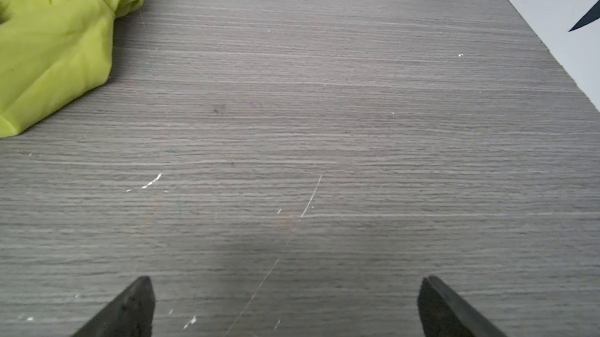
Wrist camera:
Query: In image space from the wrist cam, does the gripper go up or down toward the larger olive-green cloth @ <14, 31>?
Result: up
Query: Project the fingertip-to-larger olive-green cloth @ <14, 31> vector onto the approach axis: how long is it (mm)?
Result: 101
